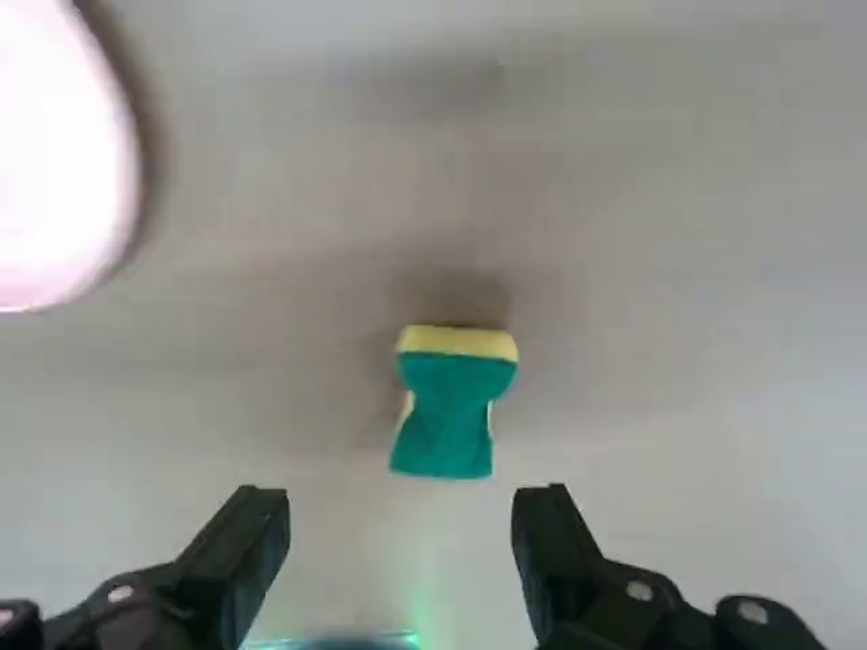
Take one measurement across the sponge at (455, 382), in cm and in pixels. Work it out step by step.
Physical size ≈ 9.2 cm
Edge pixels: (449, 479), (459, 326)
Size in the image = √((459 − 449)² + (479 − 326)²) = 153 px
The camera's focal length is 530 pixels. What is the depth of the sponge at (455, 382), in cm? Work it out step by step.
Depth = focal length × physical size / size in the image = 530 × 9.2 / 153 = 31.9 cm
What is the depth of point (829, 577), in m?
0.46
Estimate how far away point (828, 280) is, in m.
0.30
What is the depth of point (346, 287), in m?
0.30
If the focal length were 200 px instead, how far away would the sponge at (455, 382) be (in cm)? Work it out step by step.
Depth = focal length × physical size / size in the image = 200 × 9.2 / 153 = 12.0 cm
